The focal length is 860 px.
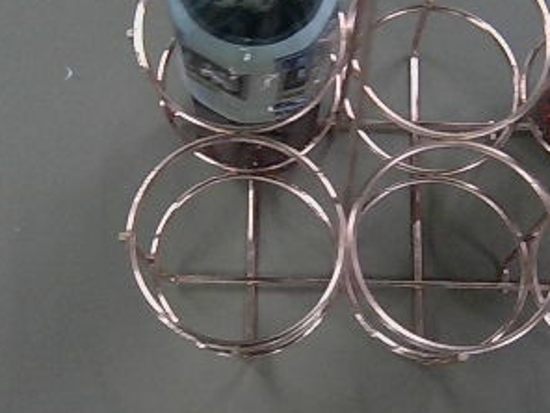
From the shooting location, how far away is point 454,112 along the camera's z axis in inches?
18.72

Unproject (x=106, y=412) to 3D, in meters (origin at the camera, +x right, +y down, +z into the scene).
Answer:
(-0.085, 0.105, 0.440)

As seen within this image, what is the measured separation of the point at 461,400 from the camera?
43.7cm

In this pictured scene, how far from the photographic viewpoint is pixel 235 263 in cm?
45.8

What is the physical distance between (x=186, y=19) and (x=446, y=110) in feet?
0.718

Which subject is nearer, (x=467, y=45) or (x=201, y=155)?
(x=201, y=155)

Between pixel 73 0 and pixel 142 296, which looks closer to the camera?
pixel 142 296

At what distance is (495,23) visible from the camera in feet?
1.598

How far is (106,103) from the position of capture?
0.480 metres

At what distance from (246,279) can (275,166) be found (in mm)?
61

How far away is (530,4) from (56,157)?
0.907ft

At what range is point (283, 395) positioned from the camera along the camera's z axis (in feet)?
1.444

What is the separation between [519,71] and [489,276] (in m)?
0.118

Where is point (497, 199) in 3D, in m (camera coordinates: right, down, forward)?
(0.120, -0.004, 0.462)

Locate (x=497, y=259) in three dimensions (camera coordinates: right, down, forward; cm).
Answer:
(11.8, 2.8, 45.5)

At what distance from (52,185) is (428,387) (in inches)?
8.88

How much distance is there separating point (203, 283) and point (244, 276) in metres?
0.022

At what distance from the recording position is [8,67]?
1.595 ft

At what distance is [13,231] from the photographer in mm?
464

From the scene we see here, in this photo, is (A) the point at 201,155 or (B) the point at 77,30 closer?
(A) the point at 201,155

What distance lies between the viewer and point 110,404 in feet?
1.446
